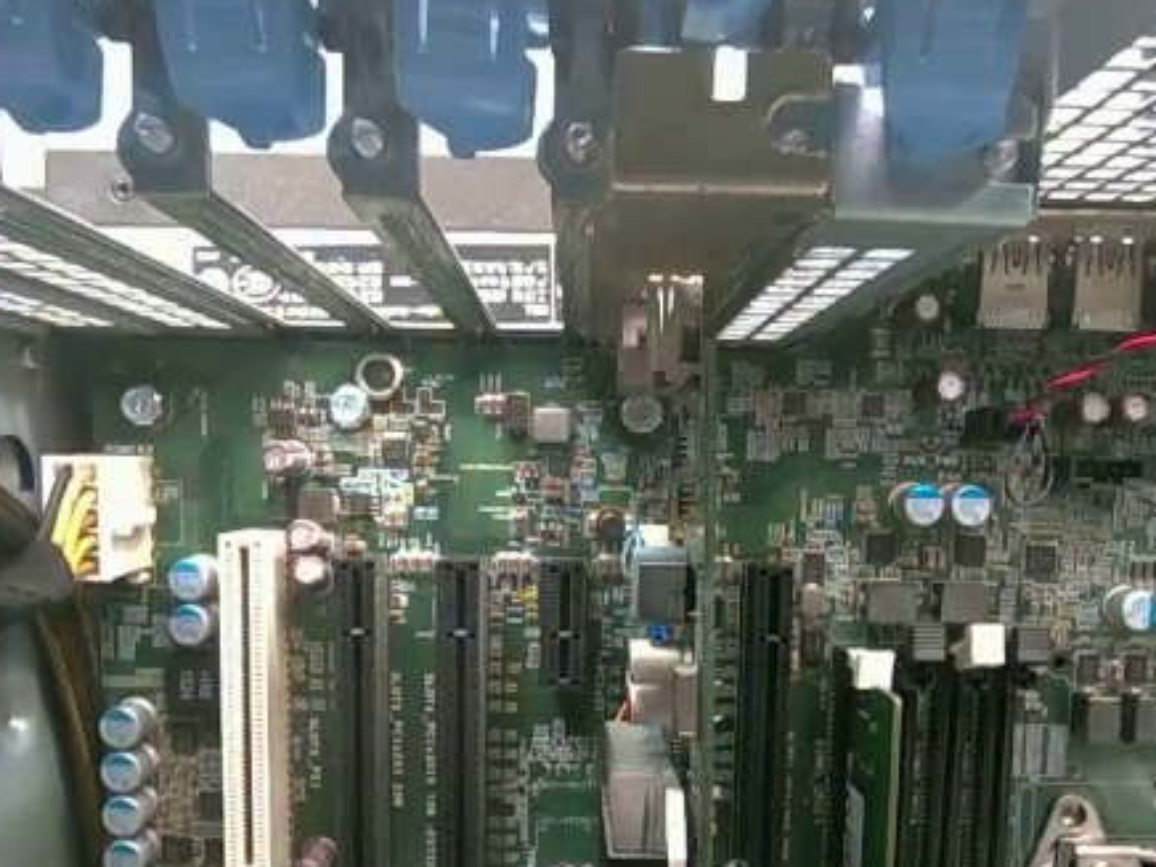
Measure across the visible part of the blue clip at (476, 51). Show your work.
Real size ≈ 1.1 cm
Edges: (393, 51), (526, 51)
Size in the image = 526 - 393 = 133 px
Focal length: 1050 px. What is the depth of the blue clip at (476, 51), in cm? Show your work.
Distance = focal length · real size / size in the image = 1050 · 1.1 / 133 = 8.7 cm
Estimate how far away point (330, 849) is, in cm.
21.5
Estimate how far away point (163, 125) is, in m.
0.098
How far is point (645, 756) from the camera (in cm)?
15.0
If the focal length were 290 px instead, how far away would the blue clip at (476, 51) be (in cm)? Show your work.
Distance = focal length · real size / size in the image = 290 · 1.1 / 133 = 2.4 cm
